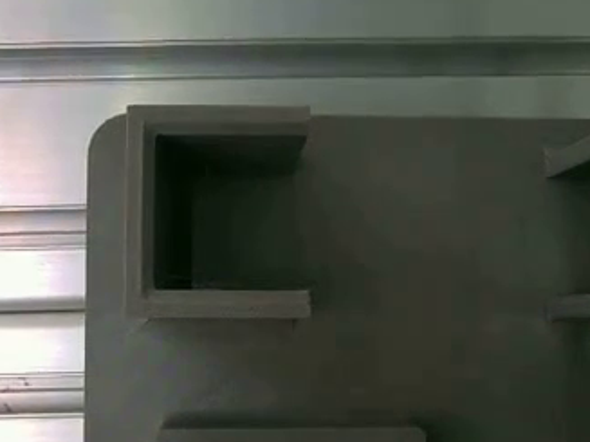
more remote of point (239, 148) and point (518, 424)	point (518, 424)
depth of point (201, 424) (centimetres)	16
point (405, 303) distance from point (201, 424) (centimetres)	5
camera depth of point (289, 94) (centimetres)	18
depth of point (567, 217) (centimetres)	17
